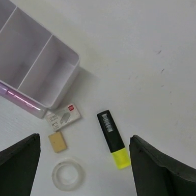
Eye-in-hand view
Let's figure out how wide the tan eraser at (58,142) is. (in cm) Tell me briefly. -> The tan eraser at (58,142): about 2.5 centimetres.
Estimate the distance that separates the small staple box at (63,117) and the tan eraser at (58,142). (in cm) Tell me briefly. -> 4.3 centimetres
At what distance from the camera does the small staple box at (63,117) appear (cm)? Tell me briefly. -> Depth: 34.7 centimetres.
